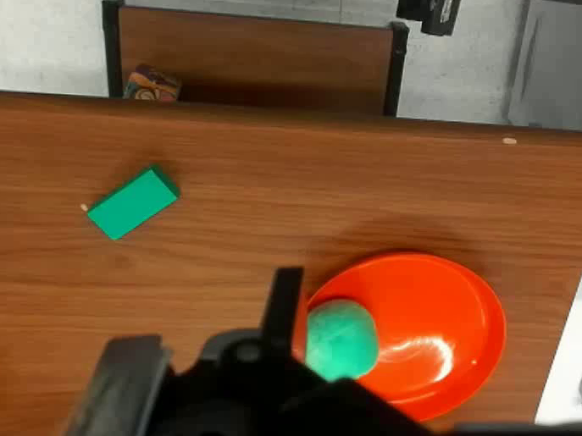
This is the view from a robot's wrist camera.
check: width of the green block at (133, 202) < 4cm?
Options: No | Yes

Yes

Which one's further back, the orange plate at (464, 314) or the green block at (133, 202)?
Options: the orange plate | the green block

the orange plate

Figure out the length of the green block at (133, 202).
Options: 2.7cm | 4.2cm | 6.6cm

6.6cm

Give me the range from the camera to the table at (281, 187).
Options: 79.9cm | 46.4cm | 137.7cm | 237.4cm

46.4cm

